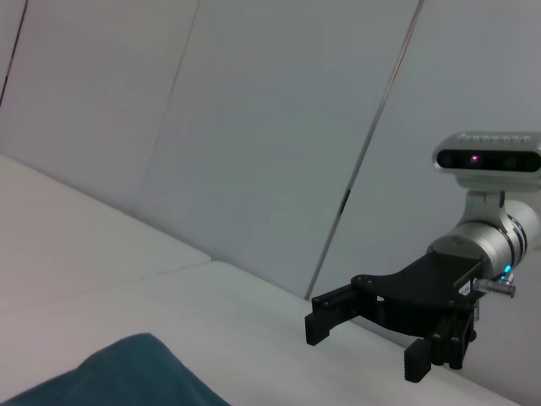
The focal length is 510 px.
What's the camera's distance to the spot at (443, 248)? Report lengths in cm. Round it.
~45 centimetres.
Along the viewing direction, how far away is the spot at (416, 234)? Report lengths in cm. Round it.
~79 centimetres.
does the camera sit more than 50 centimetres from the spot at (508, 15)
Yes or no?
Yes.
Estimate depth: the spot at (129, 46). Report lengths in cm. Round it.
~98 centimetres.
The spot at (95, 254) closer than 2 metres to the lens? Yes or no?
Yes.
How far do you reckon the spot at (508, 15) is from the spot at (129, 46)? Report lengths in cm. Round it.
~65 centimetres.
